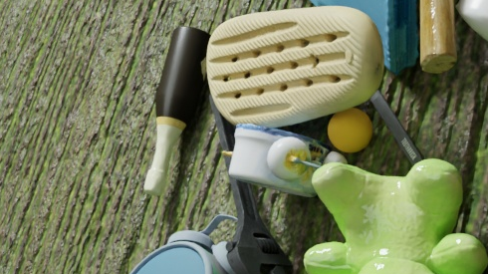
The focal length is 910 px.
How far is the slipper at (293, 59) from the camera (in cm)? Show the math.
Edge pixels: (205, 76), (383, 56)
Actual size across the line of sight ≈ 16.6 cm
Size in the image = √((383 - 205)² + (76 - 56)²) = 179 px
Distance = focal length × actual size / size in the image = 910 × 16.6 / 179 = 84.4 cm
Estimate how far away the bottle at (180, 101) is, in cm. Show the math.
Edge pixels: (195, 27), (154, 196)
Actual size across the line of sight ≈ 18.6 cm
Size in the image = √((195 - 154)² + (196 - 27)²) = 174 px
Distance = focal length × actual size / size in the image = 910 × 18.6 / 174 = 97.3 cm
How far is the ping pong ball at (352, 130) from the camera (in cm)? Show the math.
Edge pixels: (351, 107), (351, 153)
Actual size across the line of sight ≈ 4.1 cm
Size in the image = 153 - 107 = 46 px
Distance = focal length × actual size / size in the image = 910 × 4.1 / 46 = 81.1 cm
